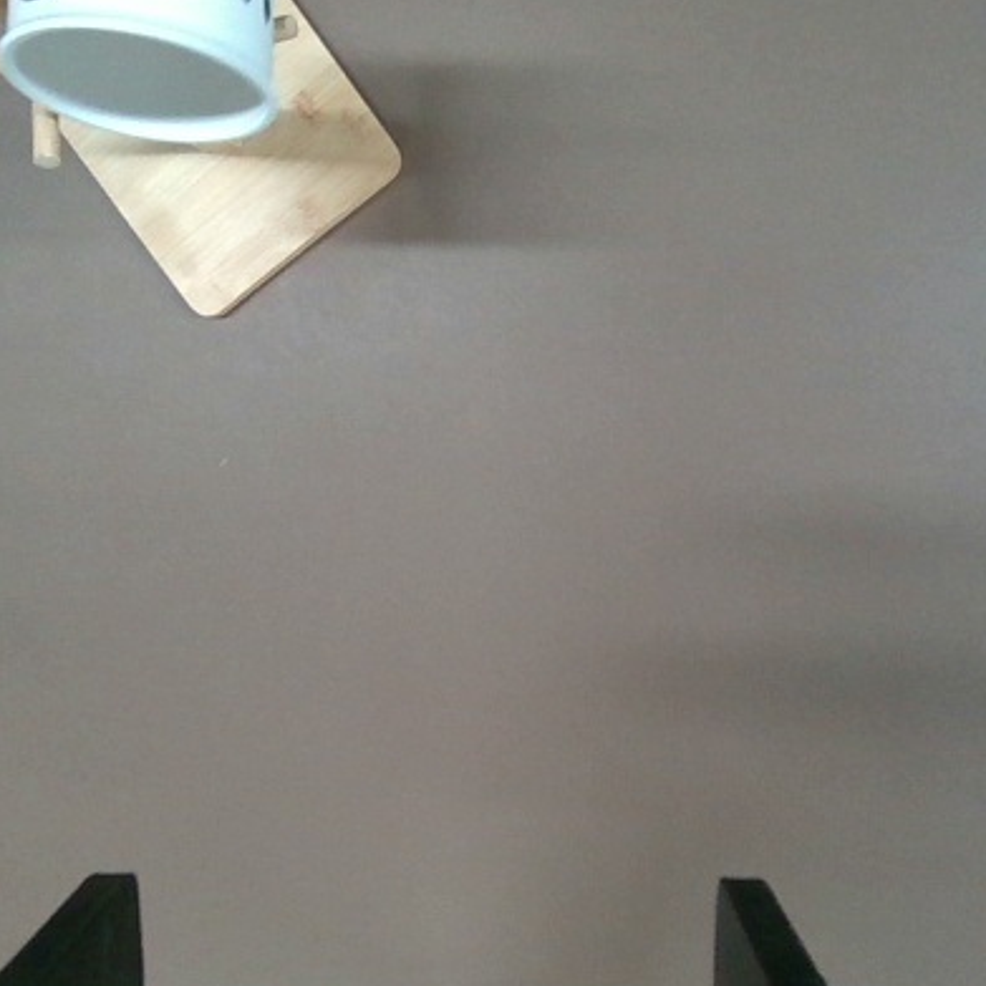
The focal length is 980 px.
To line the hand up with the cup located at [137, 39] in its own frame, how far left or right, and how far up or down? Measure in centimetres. Left by 10.8 cm, up by 22.1 cm.
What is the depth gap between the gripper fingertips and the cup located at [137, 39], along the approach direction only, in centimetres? 17.9 cm.
